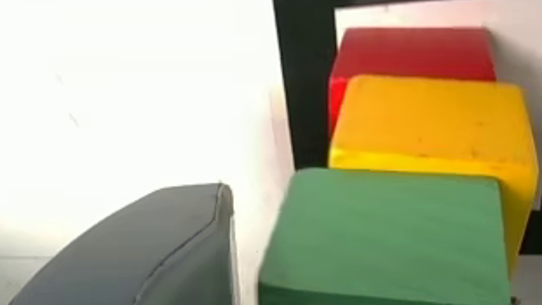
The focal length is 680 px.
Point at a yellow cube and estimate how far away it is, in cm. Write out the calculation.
Position in the image: (429, 126)
Endpoints: (337, 127), (536, 185)
Size in pixels = √((536 - 337)² + (185 - 127)²) = 207 px
True size ≈ 4.1 cm
Depth = focal length · true size / size in pixels = 680 · 4.1 / 207 = 13.5 cm
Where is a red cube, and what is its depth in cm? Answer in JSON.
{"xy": [391, 51], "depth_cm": 18.2}
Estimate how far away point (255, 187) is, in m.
0.24
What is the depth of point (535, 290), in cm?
23.8
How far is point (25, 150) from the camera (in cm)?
25.8
